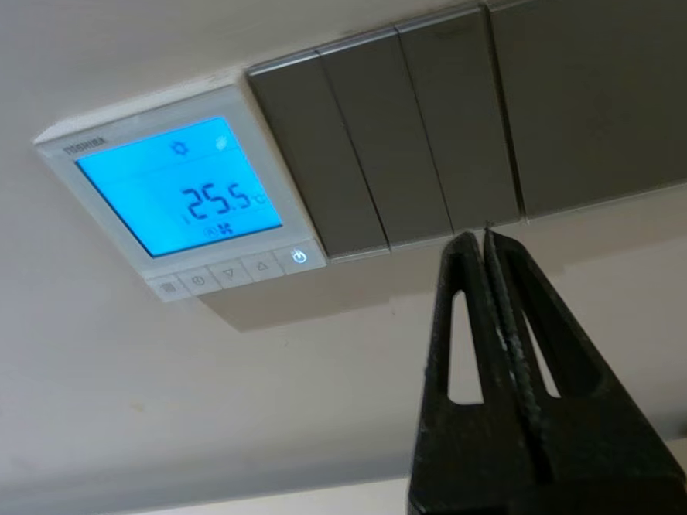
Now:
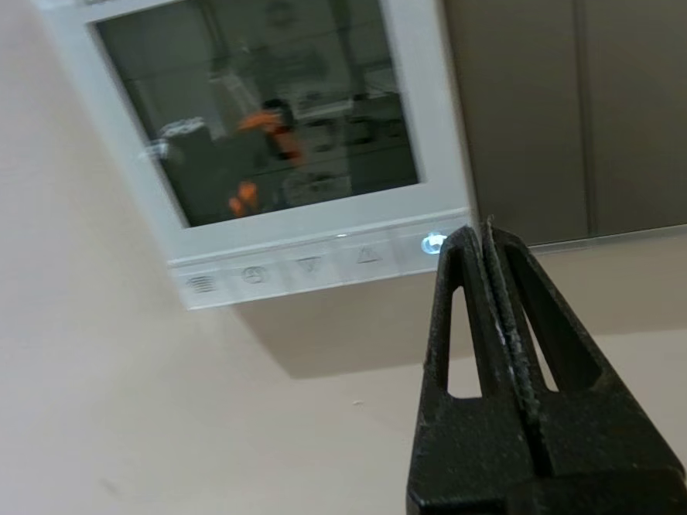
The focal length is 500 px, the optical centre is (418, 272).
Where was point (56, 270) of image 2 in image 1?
[77, 280]
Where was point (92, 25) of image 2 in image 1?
[76, 163]
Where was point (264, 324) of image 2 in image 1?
[215, 301]
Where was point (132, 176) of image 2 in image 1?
[114, 234]
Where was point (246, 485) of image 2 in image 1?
[227, 398]
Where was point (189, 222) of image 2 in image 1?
[153, 255]
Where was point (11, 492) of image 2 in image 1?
[75, 414]
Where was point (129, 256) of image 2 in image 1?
[122, 269]
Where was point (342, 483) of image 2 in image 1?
[289, 392]
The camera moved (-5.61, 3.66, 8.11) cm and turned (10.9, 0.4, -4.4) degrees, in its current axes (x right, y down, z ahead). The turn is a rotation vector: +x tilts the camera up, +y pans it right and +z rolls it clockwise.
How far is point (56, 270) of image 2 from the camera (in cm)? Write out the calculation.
Match in image 1: (77, 280)
Lens distortion: small
With the camera's turn undone = (77, 280) rotated by (-10.9, -0.4, 4.4) degrees = (63, 350)
Disparity in y = 350 - 270 = 80 px
Pixels from centre = 350 - 272 = 78 px
Depth = (focal length * move down - pixels from centre * move ahead) / disparity = (500 * 3.66 - 78 * 8.11) / 80 = (1830 - 632.58) / 80 = 1197.42 / 80 = 15.0 cm
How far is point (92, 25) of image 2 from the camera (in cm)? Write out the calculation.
Match in image 1: (76, 163)
Lens distortion: small
With the camera's turn undone = (76, 163) rotated by (-10.9, -0.4, 4.4) degrees = (86, 234)
Disparity in y = 234 - 25 = 209 px
Pixels from centre = 234 - 272 = -38 px
Depth = (focal length * move down - pixels from centre * move ahead) / disparity = (500 * 3.66 - (-38) * 8.11) / 209 = (1830 - (-308.18)) / 209 = 2138.18 / 209 = 10.2 cm
